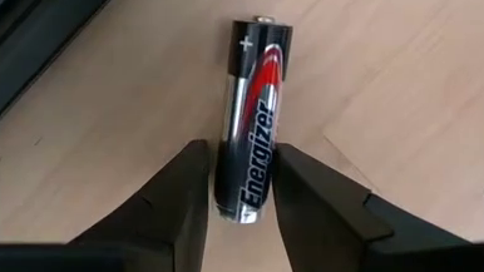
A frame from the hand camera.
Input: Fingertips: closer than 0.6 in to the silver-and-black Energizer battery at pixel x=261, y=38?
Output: No.
